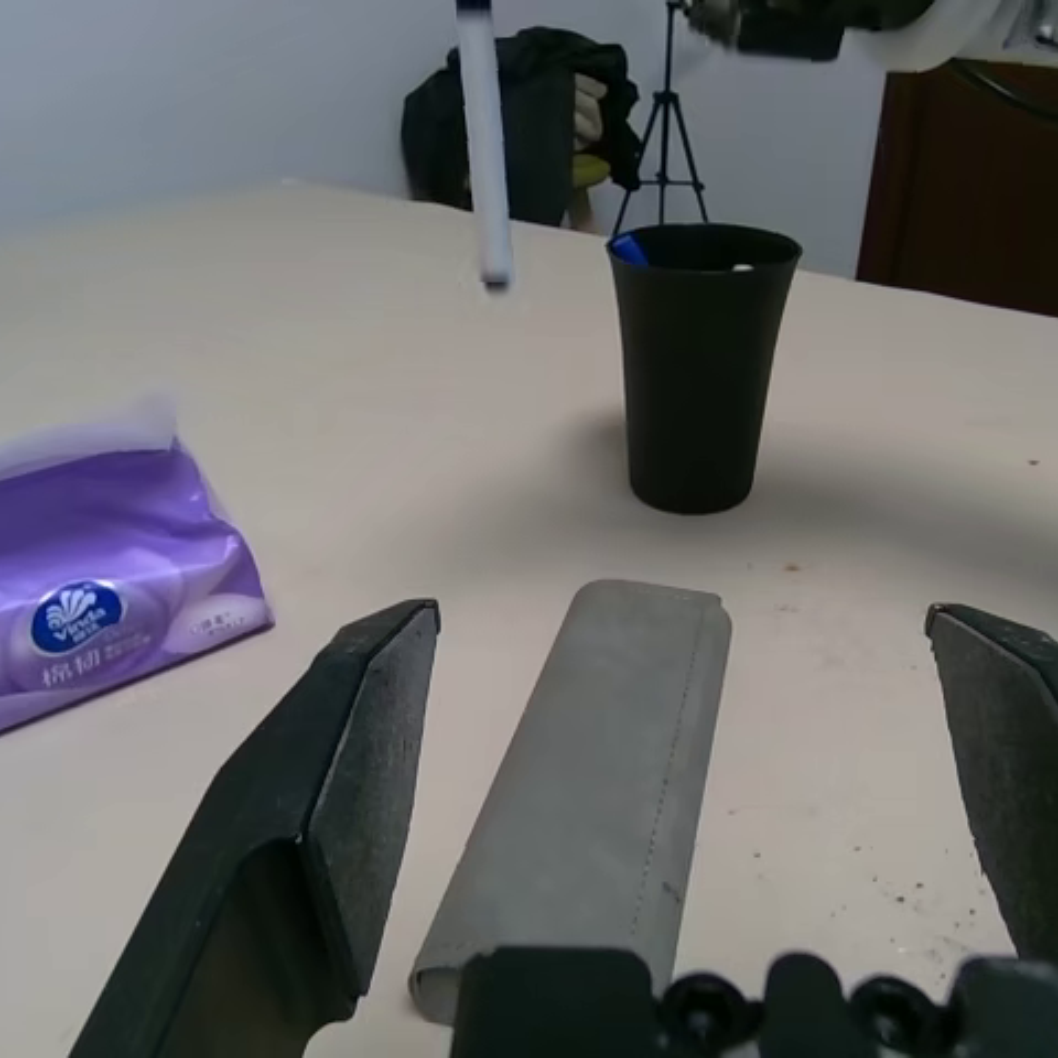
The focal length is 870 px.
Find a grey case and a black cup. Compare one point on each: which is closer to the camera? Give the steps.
Grey case: at (578, 858), depth ≈ 21.5 cm
Black cup: at (704, 287), depth ≈ 33.4 cm
Depths: 21.5 < 33.4
Closer: grey case
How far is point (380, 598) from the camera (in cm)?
34.7
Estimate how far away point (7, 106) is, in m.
1.167
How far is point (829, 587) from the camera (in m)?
0.350
